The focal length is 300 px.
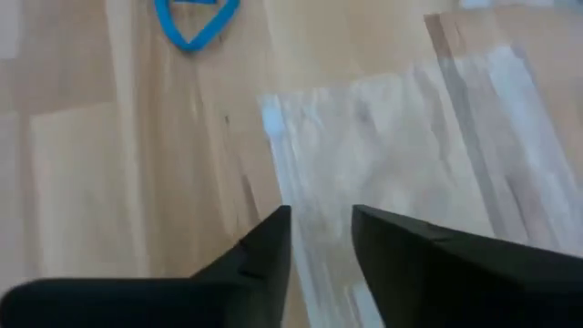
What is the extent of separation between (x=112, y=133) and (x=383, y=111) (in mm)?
143

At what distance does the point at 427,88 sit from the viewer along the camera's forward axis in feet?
0.534

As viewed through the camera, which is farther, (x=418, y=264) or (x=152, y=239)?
(x=152, y=239)

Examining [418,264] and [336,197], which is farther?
[336,197]

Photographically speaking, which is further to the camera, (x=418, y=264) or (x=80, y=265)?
(x=80, y=265)

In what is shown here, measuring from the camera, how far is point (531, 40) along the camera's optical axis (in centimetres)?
17.1

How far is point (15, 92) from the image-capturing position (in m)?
0.154

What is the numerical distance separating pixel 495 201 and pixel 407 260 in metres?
0.114

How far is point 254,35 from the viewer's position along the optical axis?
165mm

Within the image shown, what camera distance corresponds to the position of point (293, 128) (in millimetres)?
156

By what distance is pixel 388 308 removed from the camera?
78mm

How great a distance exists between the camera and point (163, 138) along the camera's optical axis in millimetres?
152

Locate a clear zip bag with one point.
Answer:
[400,156]

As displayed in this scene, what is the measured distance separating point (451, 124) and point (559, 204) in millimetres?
69

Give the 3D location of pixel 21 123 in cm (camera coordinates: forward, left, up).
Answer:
(15.1, 14.0, 2.2)

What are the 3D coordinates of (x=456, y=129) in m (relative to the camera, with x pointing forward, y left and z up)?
(0.159, -0.089, 0.020)

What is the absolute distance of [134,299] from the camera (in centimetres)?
3.5

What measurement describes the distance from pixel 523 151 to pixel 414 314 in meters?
0.141
